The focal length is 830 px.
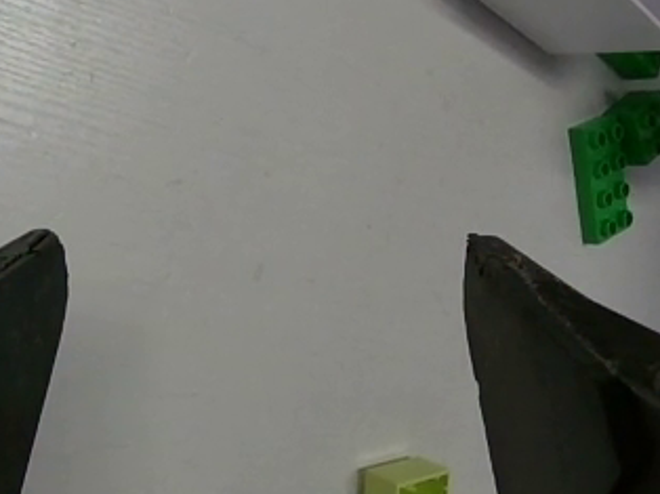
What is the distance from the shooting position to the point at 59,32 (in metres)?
0.25

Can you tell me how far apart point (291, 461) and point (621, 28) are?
0.765ft

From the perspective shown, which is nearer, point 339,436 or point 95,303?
point 95,303

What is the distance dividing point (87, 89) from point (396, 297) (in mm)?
165

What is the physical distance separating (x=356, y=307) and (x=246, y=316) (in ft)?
0.18

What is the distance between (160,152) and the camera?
28.2cm

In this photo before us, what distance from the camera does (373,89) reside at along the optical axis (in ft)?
1.12

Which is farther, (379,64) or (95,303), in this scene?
(379,64)

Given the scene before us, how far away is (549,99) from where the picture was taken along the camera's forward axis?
421 millimetres

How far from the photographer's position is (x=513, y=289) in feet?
0.38

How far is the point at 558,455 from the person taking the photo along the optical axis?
100 mm

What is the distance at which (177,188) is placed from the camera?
28.8 centimetres

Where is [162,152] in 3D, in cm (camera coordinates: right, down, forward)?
(-5.8, -3.3, 28.3)

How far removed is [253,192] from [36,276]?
0.18 m

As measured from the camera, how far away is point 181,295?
0.967 feet

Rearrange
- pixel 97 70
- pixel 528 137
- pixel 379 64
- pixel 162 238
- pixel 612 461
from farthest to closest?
pixel 528 137 → pixel 379 64 → pixel 162 238 → pixel 97 70 → pixel 612 461

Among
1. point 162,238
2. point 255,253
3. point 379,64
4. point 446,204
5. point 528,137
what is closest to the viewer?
point 162,238

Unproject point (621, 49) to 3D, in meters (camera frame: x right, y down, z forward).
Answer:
(0.136, -0.093, 0.384)

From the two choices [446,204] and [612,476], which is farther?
[446,204]

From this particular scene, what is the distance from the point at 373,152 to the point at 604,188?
0.16 m

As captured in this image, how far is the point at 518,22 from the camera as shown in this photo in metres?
0.39

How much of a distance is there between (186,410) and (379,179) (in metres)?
0.12

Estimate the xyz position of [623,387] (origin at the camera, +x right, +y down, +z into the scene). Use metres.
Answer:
(0.028, 0.013, 0.082)
